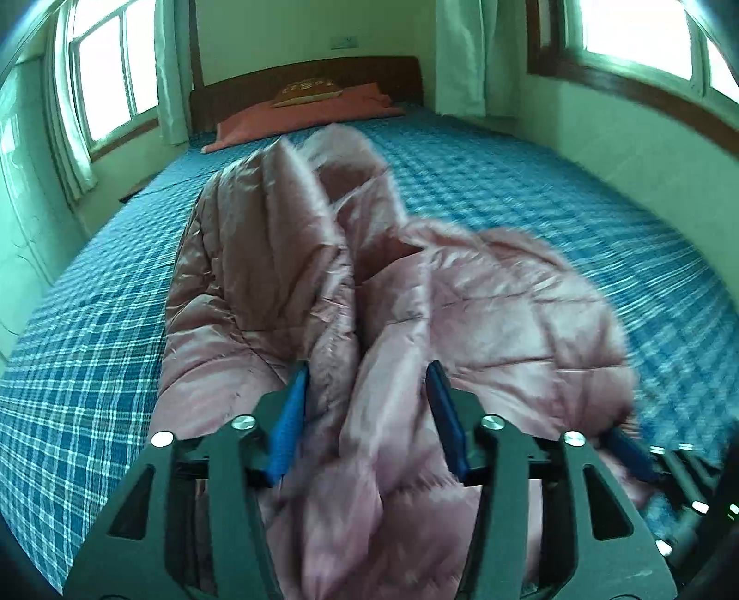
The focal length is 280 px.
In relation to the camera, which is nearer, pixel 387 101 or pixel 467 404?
pixel 467 404

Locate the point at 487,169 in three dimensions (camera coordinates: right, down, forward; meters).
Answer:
(0.253, -0.271, 0.522)

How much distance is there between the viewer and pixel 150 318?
265 millimetres

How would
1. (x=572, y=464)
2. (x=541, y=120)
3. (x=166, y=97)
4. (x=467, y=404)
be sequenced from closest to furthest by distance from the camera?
(x=572, y=464) → (x=467, y=404) → (x=541, y=120) → (x=166, y=97)

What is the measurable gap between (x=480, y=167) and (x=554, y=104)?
515 millimetres

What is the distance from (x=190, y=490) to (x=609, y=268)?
17.03 inches

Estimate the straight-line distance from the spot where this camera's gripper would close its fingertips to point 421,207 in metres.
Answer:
0.320

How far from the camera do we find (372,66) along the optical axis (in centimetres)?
131.0

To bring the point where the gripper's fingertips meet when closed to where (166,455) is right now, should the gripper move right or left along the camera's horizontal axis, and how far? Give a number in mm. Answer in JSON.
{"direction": "left", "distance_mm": 52}

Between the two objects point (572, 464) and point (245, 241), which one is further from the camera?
point (245, 241)

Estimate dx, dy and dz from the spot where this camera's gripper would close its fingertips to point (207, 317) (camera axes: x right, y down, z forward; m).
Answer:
(-0.111, -0.021, 0.043)

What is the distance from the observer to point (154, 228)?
460mm

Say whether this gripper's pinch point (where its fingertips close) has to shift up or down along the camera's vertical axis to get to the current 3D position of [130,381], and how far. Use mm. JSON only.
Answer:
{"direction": "down", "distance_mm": 49}

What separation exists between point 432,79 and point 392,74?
0.247 metres

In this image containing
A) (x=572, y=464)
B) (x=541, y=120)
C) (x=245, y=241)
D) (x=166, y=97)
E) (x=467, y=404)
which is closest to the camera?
(x=572, y=464)

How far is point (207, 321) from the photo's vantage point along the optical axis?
0.569 ft

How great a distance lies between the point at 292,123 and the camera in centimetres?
108.5

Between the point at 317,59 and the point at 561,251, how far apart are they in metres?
1.743

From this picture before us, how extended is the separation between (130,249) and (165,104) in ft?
4.426

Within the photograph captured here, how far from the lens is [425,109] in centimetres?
137.5

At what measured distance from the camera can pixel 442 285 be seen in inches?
7.39

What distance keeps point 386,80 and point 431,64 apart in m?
0.306

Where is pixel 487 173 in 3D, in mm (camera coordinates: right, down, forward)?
(243, -253, 504)

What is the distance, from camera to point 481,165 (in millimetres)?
544

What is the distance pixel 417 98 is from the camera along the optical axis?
146.4 cm

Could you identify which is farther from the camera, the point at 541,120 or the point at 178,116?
the point at 178,116

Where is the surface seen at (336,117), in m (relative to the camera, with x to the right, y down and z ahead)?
(-0.148, -0.820, 1.109)
